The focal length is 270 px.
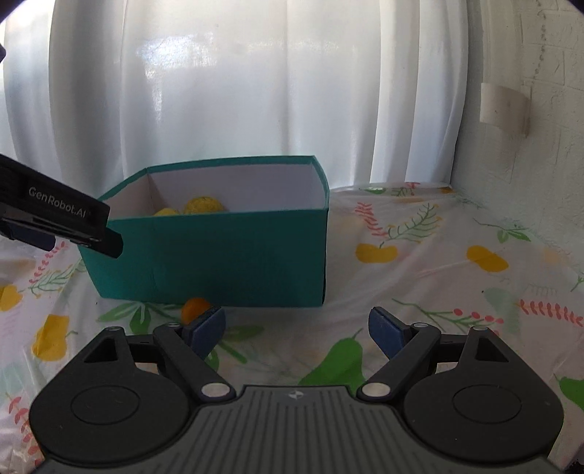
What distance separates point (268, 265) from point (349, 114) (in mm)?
369

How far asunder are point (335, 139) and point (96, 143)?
470 mm

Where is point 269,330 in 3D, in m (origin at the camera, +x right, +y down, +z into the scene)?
(-0.025, 0.082, 0.253)

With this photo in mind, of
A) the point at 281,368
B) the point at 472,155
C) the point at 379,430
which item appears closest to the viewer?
the point at 379,430

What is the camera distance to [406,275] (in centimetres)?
32.0

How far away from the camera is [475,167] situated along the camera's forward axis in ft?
1.681

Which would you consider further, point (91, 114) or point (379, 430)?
point (91, 114)

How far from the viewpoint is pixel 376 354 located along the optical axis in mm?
225

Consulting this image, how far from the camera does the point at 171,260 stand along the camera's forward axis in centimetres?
24.7

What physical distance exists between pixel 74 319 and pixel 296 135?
0.470 m

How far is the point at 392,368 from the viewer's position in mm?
64

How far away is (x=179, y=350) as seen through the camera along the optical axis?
7.1 centimetres

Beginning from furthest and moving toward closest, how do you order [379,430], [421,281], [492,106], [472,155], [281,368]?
[472,155] > [492,106] > [421,281] > [281,368] > [379,430]

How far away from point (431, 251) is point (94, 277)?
455 mm

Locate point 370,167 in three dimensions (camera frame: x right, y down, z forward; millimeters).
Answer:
(157, -164, 543)

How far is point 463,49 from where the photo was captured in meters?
0.392

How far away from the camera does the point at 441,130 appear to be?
0.530 meters

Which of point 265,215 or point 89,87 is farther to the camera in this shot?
point 89,87

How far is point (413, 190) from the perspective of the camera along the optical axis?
0.559 metres

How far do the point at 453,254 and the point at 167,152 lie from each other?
512mm

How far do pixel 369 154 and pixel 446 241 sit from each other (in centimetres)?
24.5

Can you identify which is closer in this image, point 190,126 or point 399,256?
point 399,256

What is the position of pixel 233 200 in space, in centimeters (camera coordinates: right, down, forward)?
(-10.2, -7.4, 43.3)
